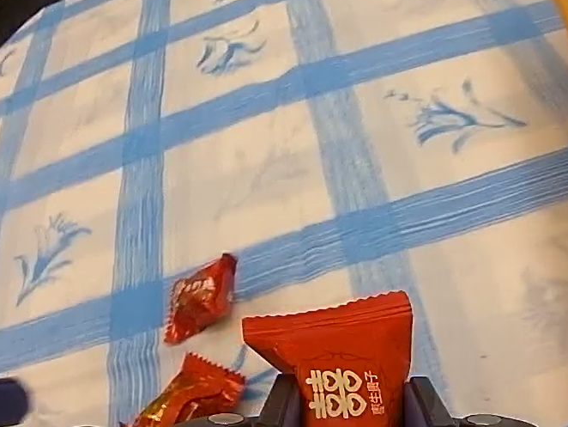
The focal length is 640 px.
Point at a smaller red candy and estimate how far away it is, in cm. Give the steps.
Pixel: (203, 296)
Edges: (187, 277), (213, 322)
Span in pixels = sqrt((213 - 187)^2 + (322 - 277)^2) = 52 px
Real span ≈ 2.2 cm
Depth = focal length * real span / span in pixels = 640 * 2.2 / 52 = 27.1 cm
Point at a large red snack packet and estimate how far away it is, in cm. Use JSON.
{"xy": [346, 355], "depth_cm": 13.3}
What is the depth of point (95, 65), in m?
0.435
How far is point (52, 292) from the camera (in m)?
0.301
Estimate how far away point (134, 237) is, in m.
0.310
